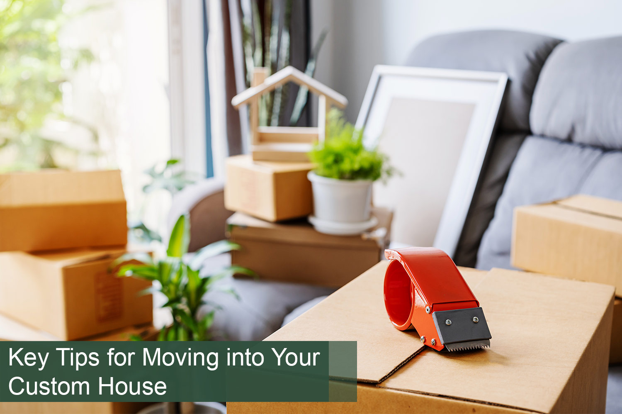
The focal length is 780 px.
Side to side, the width of the white ceramic pot seen at 341,205 is about 0.4 feet.
The red tape dispenser is at a depth of 3.0 feet.
From the viewpoint of this photo, the white flower pot saucer is 5.1 feet away.
The wooden house model is approximately 0.7 feet in width.
